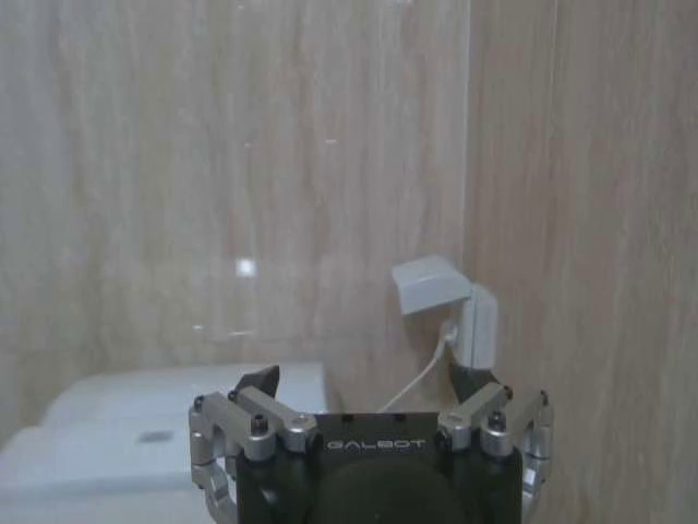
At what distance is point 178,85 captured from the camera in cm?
59.7

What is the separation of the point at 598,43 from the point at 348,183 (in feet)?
1.27

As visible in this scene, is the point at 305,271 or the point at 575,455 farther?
the point at 305,271

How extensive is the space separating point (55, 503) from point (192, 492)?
14.4cm

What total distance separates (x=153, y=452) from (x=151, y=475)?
1.10 inches

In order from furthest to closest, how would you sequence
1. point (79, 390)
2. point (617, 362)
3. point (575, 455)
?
point (79, 390)
point (575, 455)
point (617, 362)

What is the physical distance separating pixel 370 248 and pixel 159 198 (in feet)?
1.24

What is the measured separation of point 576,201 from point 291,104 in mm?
448

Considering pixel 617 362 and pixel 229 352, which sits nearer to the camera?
pixel 617 362

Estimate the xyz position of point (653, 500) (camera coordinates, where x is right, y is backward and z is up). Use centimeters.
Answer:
(24.9, -28.6, -14.6)

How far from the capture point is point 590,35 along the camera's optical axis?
0.35 metres

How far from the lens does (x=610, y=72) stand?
1.071 feet

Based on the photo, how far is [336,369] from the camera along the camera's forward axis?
67.2cm

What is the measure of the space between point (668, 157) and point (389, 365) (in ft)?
1.60

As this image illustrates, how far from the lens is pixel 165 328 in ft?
2.11

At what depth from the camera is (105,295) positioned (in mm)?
629

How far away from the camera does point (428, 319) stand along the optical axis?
67.4 cm

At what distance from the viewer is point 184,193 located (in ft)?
2.02

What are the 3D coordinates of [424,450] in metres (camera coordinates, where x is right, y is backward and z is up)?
(0.026, -0.127, -0.050)

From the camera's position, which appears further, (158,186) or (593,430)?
(158,186)

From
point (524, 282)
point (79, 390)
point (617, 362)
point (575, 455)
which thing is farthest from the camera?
point (79, 390)

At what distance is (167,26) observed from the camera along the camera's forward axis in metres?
0.59

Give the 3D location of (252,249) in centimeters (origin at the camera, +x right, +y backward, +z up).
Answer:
(-18.0, -63.6, 2.2)
